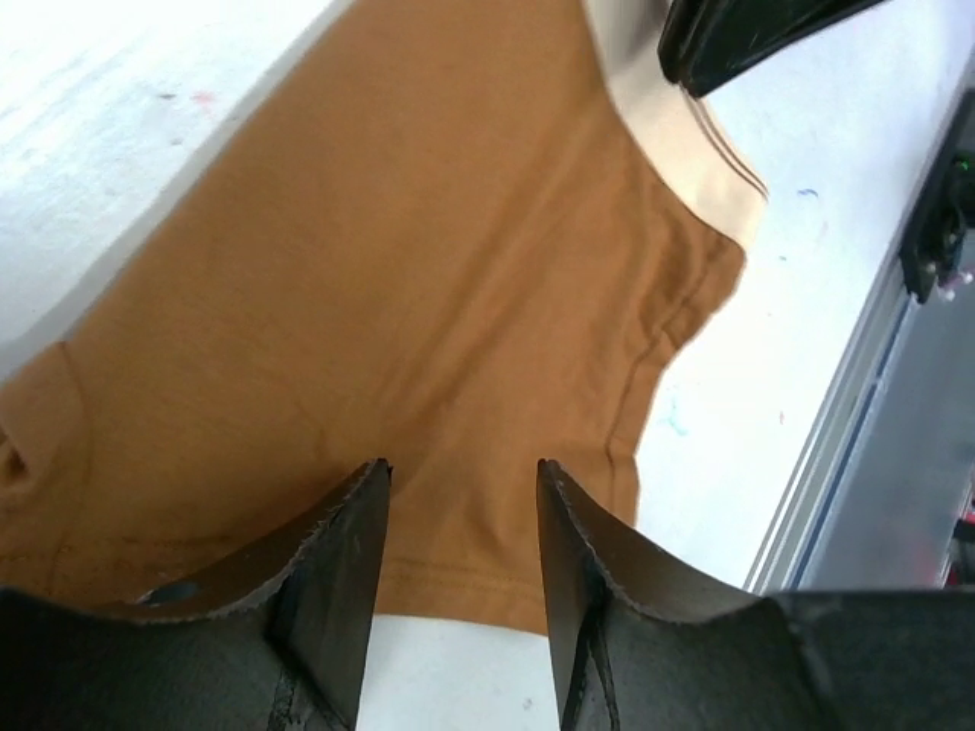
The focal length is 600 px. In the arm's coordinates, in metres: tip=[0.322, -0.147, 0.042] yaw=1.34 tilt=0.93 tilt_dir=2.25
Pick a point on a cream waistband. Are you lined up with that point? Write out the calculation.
Cream waistband: at (672, 125)
Going straight down, the gripper lands at: (405, 444)
Gap right in the image ≈ 0.124 m
Gap up in the image ≈ 0.106 m
Image right, in the arm's axes = (cos(yaw), sin(yaw)) = (cos(1.34), sin(1.34)) = (0.229, 0.973)
Image up, in the arm's axes = (-sin(yaw), cos(yaw)) = (-0.973, 0.229)
Move = gap right · image right + gap up · image up = 0.124 · (0.229, 0.973) + 0.106 · (-0.973, 0.229) = (-0.075, 0.145) m
New position = tip + move = (0.322, -0.147) + (-0.075, 0.145) = (0.247, -0.002) m
Length of the move = √((-0.075)² + 0.145²) = 0.163 m
Lined up (within 0.02 m)? 0.163 ≥ 0.02, so no
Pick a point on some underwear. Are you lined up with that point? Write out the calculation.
Underwear: at (445, 262)
Going straight down, the gripper lands at: (405, 444)
Gap right in the image ≈ 0.014 m
Gap up in the image ≈ 0.050 m
Image right, in the arm's axes = (cos(yaw), sin(yaw)) = (cos(1.34), sin(1.34)) = (0.229, 0.973)
Image up, in the arm's axes = (-sin(yaw), cos(yaw)) = (-0.973, 0.229)
Move = gap right · image right + gap up · image up = 0.014 · (0.229, 0.973) + 0.050 · (-0.973, 0.229) = (-0.045, 0.025) m
New position = tip + move = (0.322, -0.147) + (-0.045, 0.025) = (0.277, -0.122) m
Length of the move = √((-0.045)² + 0.025²) = 0.051 m
Lined up (within 0.02 m)? 0.051 ≥ 0.02, so no
